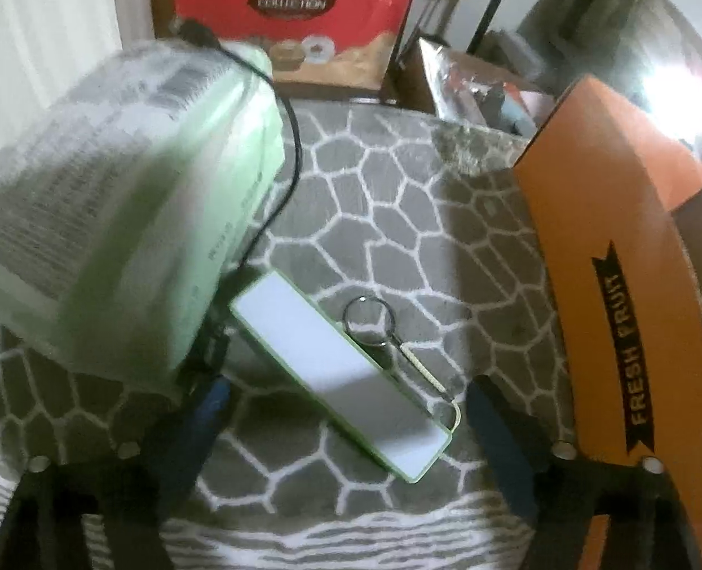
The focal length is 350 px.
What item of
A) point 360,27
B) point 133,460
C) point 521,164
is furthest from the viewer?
point 360,27

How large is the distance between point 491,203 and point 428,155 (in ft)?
0.167

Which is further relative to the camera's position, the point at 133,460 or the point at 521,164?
the point at 521,164

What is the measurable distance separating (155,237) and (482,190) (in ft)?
0.625

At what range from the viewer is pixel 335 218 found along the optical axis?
176mm

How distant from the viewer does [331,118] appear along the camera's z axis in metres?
0.205

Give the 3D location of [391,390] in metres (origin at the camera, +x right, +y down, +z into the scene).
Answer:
(0.015, 0.039, 0.124)

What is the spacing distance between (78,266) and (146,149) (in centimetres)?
3.7

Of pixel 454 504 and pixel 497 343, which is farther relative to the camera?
pixel 497 343

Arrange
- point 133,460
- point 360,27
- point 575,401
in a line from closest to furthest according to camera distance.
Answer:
point 133,460 < point 575,401 < point 360,27

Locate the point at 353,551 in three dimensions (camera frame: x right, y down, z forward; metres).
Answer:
(0.002, 0.110, 0.113)

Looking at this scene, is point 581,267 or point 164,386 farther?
point 581,267

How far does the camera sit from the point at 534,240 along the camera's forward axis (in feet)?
0.656

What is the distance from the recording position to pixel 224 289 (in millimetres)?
149

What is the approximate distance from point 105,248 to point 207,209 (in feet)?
0.140

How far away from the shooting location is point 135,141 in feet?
0.260

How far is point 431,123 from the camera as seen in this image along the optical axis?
0.223 m

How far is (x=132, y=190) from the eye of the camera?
7.6 centimetres

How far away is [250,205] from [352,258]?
55 millimetres

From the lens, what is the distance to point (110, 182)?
73 mm

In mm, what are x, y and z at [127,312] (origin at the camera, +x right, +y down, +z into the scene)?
(-60, 7, 80)

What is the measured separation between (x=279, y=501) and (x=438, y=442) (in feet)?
0.219

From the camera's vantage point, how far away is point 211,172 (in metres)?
0.103
